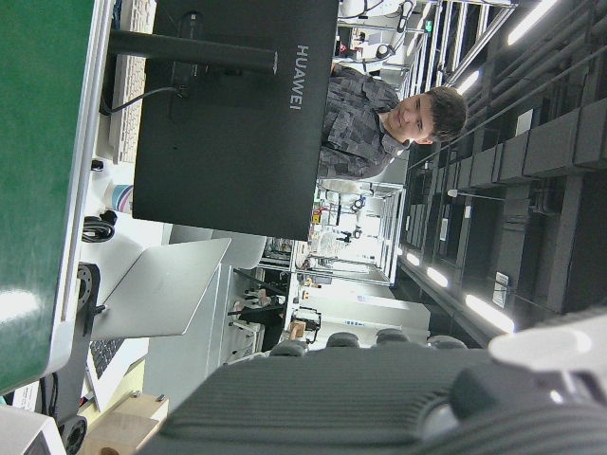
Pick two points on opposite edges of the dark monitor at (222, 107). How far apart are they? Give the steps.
Actual size: about 30.4 cm
Endpoints: (150, 98), (323, 121)
Size in pixels = sqrt((323 - 150)^2 + (121 - 98)^2) = 175 px
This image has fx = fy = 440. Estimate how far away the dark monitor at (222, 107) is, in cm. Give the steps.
Distance from the camera = focal length * actual size / size in pixels = 440 * 30.4 / 175 = 76.4 cm
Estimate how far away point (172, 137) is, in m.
0.768
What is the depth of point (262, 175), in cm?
75.8
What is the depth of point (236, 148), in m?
0.757
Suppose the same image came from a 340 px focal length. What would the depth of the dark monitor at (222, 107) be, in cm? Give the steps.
Distance from the camera = focal length * actual size / size in pixels = 340 * 30.4 / 175 = 59.1 cm
